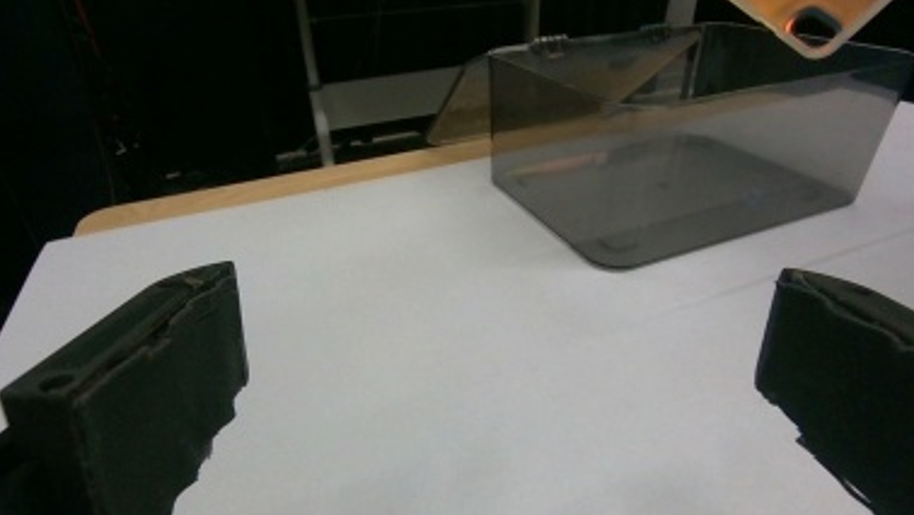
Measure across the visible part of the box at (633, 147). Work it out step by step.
True size ~ 25.7 cm
Opposite edges: (493, 156), (884, 133)
Size in pixels = sqrt((884 - 493)**2 + (156 - 133)**2) = 392 px
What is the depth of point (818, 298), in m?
0.08
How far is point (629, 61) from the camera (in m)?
0.44
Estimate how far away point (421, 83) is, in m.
1.83
